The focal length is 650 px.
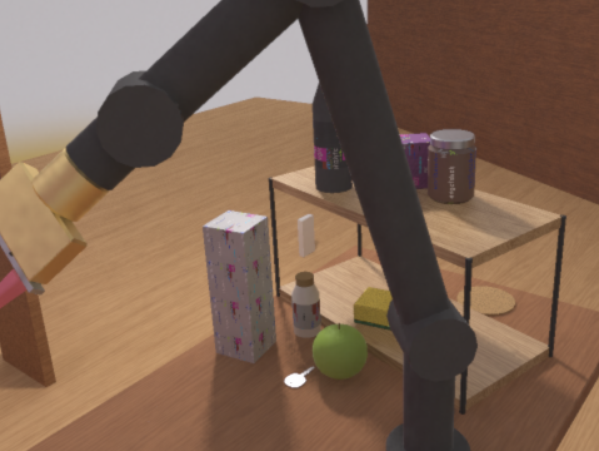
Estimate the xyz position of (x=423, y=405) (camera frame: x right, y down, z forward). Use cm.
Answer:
(13.6, 19.7, 72.6)

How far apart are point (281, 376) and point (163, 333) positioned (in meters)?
1.89

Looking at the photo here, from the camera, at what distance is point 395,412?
2.914ft

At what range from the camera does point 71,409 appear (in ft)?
7.70

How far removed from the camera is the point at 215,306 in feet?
3.30

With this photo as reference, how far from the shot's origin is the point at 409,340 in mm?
680

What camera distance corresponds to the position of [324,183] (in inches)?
40.54

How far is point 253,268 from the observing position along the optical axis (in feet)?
3.17

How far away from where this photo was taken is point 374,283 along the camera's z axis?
1192 millimetres

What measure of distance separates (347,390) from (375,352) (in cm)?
9.2

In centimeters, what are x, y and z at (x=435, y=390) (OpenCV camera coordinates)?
(14.8, 17.8, 71.6)

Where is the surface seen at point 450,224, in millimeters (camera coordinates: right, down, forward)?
(207, -1, 891)

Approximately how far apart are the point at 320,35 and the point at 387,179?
0.15 metres

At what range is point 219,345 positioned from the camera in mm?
1031

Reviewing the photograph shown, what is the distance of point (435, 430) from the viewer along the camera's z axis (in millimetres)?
737
